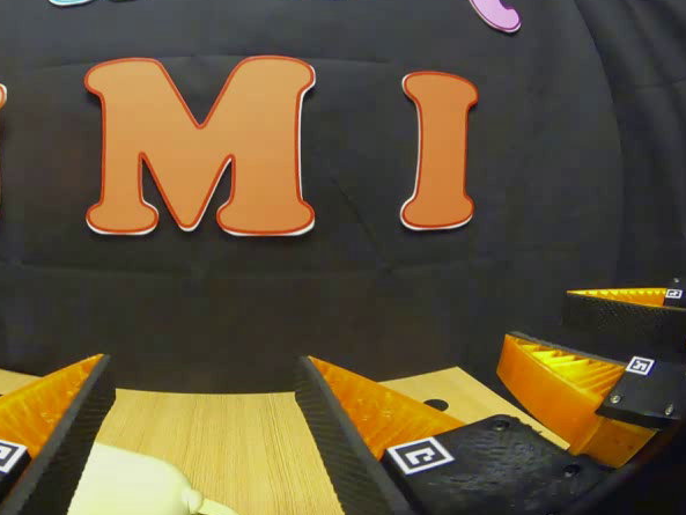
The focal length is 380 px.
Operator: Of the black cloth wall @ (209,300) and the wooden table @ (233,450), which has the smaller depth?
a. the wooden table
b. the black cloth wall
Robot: a
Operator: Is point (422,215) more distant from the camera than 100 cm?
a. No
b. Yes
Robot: a
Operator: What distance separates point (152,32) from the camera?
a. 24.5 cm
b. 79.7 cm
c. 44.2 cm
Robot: c
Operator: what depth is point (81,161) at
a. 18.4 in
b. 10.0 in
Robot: a
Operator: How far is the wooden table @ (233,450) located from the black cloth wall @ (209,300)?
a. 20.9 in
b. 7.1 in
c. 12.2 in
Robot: c
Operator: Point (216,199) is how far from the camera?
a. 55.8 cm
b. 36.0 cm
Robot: a
